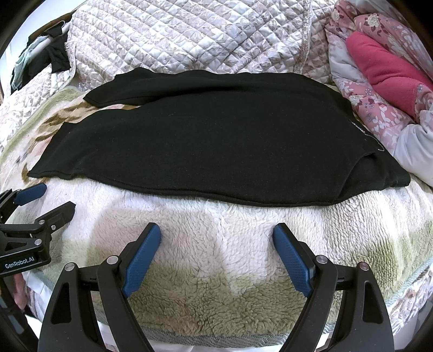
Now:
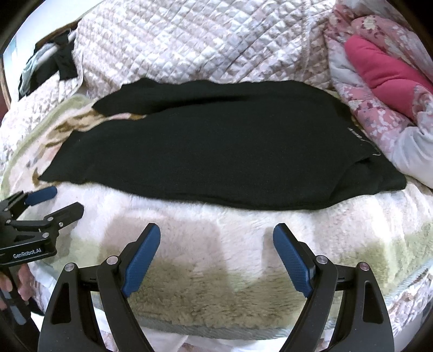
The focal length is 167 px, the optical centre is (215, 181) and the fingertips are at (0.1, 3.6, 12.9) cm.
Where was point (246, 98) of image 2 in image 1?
[245, 89]
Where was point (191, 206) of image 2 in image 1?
[192, 203]
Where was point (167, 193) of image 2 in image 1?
[165, 188]
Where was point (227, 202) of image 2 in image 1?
[232, 198]
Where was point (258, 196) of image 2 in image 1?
[259, 197]
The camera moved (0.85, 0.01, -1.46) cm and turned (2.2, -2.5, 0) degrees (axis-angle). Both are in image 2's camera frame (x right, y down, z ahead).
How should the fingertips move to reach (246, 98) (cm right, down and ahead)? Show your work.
In image 1: (245, 89)
Lens distortion: too large to triangulate
Estimated depth ≈ 24.5 cm
Right of the camera ≈ 5.0 cm
Down from the camera ≈ -13.5 cm
Offset = (right, down, depth) - fingertips = (5.0, -13.5, 24.5) - (0.1, 3.6, 12.9) = (4.9, -17.1, 11.6) cm
Between the fingers? no
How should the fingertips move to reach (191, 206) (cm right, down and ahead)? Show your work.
In image 1: (192, 203)
Lens distortion: small
With the camera's turn undone = (192, 203) rotated by (-2.2, 2.5, 0) degrees = (199, 209)
Disparity in x = 199 - 191 = 8 px, too small to triangulate
Estimated depth ≈ 13.8 cm
Right of the camera = (x - centre x) · depth / focal length = (191 - 215) · 13.8 / 167 = -2.0 cm
Down from the camera = (y - centre y) · depth / focal length = (206 - 181) · 13.8 / 167 = 2.1 cm
Offset = (right, down, depth) - fingertips = (-2.0, 2.1, 13.8) - (0.1, 3.6, 12.9) = (-2.1, -1.5, 0.9) cm
Between the fingers? maybe
